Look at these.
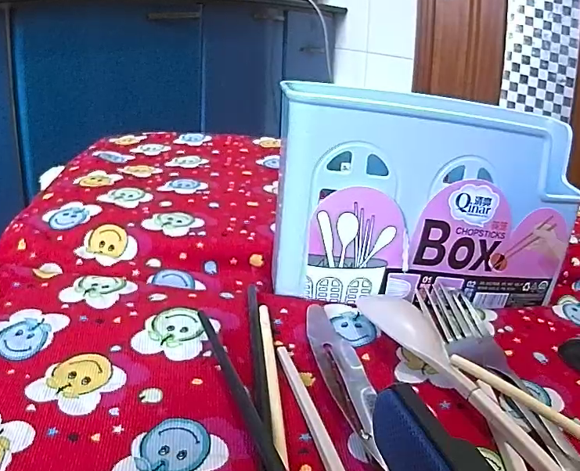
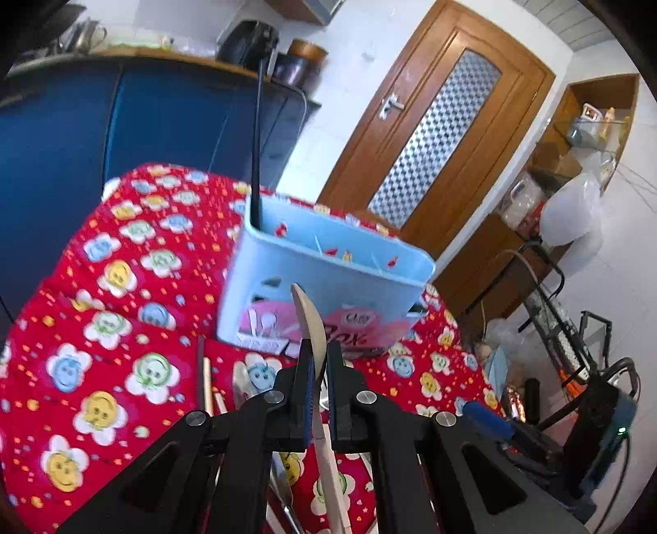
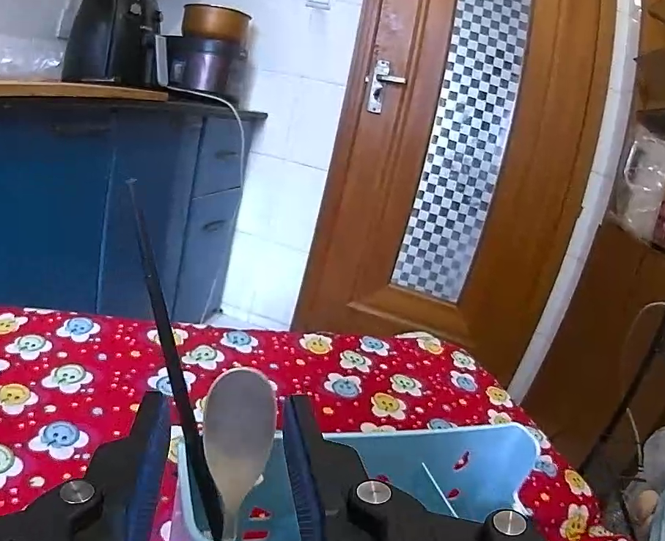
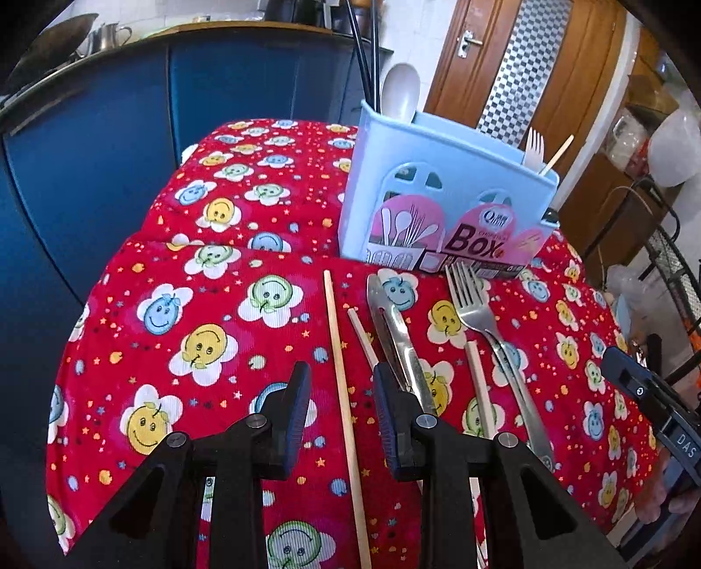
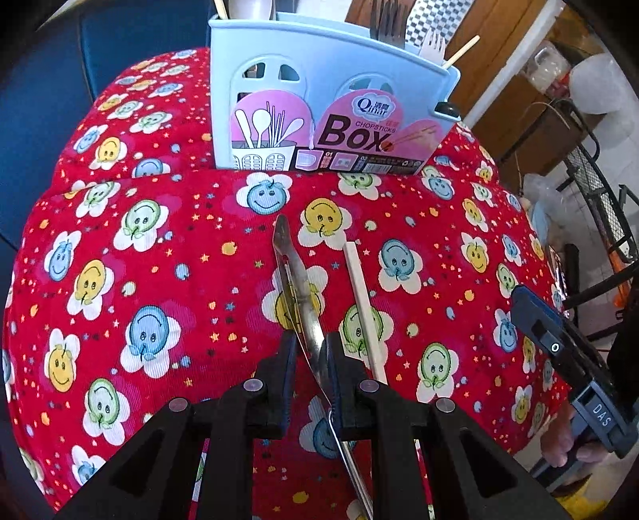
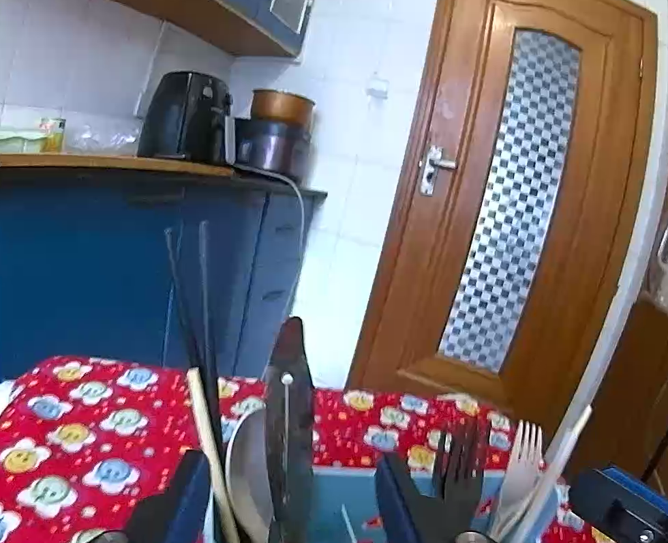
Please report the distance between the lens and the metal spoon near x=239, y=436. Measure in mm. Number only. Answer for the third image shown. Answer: 165
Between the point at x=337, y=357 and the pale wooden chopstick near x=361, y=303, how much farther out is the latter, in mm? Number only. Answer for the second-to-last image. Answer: 42
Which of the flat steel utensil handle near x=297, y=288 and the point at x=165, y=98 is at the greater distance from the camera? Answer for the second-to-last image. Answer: point at x=165, y=98
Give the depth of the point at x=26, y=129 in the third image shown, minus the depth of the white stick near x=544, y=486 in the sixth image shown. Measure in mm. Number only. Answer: 361
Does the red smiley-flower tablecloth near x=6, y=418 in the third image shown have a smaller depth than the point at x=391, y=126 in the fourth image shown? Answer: Nope
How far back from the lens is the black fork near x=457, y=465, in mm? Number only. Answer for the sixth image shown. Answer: 189
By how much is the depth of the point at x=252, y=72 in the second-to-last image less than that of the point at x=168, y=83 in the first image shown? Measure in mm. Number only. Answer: 832
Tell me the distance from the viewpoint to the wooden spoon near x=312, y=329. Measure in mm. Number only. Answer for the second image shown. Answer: 115
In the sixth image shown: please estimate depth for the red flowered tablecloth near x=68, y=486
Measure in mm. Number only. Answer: 223
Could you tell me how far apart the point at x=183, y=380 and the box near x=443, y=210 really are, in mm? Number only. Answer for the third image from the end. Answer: 190
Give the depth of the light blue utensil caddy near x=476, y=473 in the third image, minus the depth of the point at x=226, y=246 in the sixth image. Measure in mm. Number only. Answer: -853
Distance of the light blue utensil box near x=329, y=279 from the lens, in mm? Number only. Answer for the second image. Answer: 169
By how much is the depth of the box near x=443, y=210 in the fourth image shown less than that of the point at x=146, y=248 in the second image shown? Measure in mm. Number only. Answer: 54
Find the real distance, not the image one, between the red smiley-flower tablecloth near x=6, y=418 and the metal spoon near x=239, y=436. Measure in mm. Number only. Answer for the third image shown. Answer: 209
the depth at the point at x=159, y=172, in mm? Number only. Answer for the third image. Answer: 1017
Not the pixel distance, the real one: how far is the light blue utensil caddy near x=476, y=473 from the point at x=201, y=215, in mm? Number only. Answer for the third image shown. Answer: 1213
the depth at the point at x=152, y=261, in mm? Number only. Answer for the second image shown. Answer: 213
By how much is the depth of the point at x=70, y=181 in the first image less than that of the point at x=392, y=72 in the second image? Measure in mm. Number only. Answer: 666
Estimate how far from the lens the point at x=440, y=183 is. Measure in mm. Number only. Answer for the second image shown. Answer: 1316
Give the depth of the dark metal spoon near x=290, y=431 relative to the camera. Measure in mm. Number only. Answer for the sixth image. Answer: 148
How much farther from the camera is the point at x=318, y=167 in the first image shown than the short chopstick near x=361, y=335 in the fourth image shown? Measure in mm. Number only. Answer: 80
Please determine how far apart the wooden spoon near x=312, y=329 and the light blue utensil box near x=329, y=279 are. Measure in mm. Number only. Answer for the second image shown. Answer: 60
